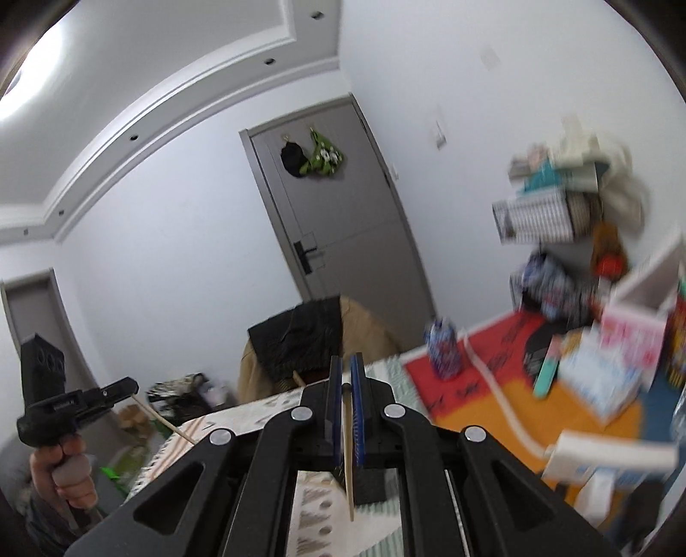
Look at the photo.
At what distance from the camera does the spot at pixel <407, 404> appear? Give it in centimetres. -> 43.9 centimetres
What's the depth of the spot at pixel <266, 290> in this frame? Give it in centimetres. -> 181.6 centimetres
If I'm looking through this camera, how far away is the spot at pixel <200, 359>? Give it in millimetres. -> 1874 millimetres
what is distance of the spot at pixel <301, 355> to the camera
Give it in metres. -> 0.730 metres
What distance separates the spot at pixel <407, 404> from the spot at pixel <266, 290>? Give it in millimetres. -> 1544 millimetres
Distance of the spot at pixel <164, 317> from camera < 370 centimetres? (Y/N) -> Y
